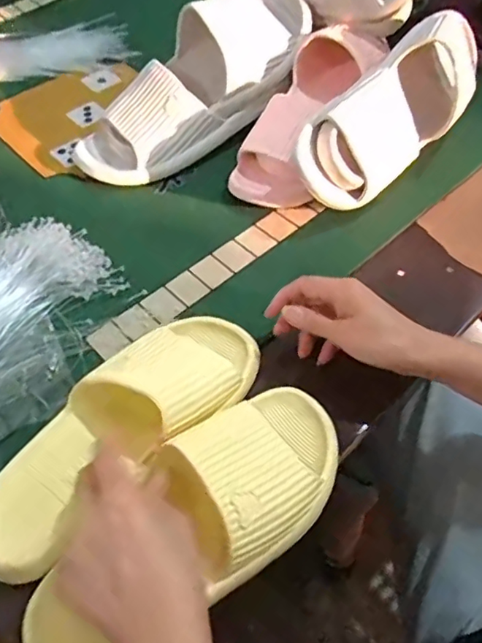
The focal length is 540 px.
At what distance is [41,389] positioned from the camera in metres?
0.471

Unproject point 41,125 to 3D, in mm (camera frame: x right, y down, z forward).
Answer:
(-263, -260, 735)

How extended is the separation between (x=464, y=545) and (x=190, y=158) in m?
0.497

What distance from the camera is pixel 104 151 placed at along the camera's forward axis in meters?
0.664

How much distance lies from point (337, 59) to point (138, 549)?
0.555 metres

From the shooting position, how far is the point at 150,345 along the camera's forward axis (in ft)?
1.471

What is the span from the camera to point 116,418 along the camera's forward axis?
17.59 inches

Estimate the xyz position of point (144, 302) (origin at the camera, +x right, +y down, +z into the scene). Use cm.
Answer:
(-9.3, -1.8, 53.3)

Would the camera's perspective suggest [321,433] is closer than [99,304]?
Yes

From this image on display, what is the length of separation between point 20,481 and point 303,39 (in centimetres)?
54.3

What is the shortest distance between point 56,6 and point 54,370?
2.435 ft

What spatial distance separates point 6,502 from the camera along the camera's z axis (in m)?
0.399

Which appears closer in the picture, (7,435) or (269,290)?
(7,435)

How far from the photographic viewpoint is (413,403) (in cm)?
49.5

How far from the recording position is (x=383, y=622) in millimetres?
790

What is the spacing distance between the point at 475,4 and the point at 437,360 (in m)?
0.656

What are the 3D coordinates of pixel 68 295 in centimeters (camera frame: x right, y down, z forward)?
(-16.6, -2.5, 53.6)

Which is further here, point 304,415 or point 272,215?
point 272,215

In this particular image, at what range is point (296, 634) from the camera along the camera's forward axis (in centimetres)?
80.2

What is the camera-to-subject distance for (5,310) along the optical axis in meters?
0.521

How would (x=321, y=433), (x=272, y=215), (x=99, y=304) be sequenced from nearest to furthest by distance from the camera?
(x=321, y=433) < (x=99, y=304) < (x=272, y=215)

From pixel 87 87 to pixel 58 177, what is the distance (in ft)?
0.659

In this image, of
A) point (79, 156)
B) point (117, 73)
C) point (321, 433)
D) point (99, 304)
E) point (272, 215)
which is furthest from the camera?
point (117, 73)
